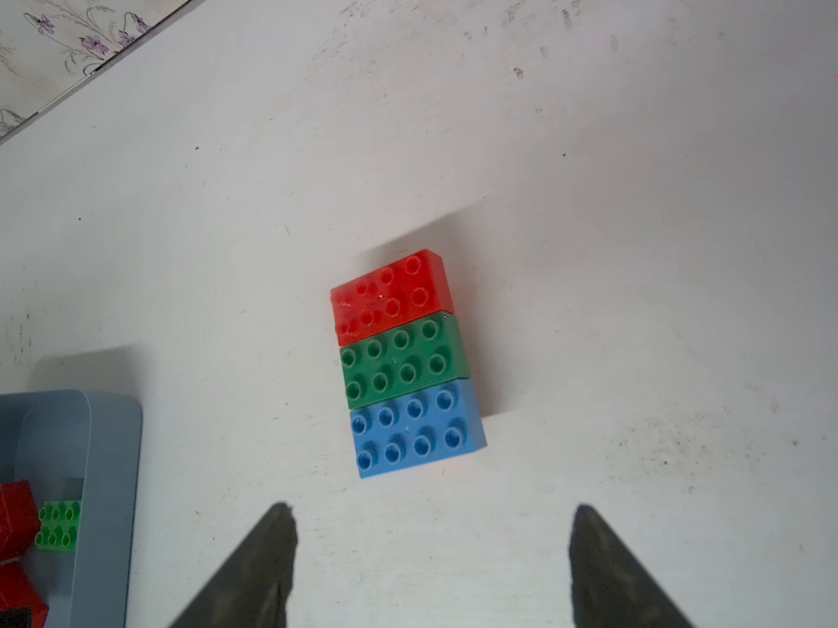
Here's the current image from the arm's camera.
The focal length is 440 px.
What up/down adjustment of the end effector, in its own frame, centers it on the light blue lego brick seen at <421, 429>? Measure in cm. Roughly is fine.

7 down

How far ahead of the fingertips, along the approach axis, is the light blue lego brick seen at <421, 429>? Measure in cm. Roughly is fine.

10

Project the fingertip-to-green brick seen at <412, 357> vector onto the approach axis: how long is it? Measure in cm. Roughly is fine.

12

